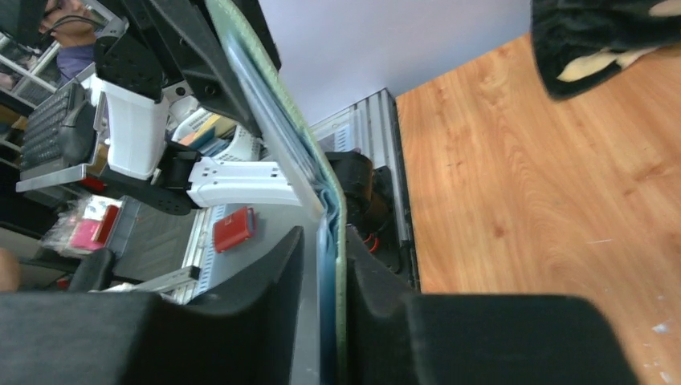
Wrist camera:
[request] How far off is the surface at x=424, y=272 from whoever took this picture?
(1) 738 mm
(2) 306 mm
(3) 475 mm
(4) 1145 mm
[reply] (3)
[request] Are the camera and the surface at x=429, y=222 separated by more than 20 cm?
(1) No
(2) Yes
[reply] (2)
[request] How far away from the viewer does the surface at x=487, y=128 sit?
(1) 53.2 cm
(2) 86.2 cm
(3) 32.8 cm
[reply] (1)
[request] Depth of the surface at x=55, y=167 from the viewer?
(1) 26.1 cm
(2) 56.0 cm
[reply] (2)
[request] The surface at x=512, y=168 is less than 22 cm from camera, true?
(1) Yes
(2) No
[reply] (2)
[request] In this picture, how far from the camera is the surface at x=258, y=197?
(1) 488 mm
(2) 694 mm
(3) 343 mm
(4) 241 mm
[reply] (1)
